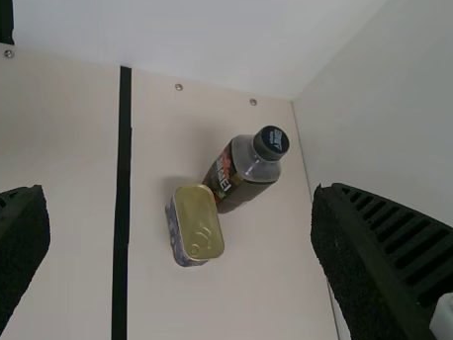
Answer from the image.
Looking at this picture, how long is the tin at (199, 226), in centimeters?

Around 10.3 cm.

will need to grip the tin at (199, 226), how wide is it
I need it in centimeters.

Around 6.4 cm.

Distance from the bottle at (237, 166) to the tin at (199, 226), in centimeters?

Around 9.3 cm.

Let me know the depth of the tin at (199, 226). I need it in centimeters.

Around 49.3 cm.

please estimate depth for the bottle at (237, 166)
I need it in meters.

Around 0.468 m.

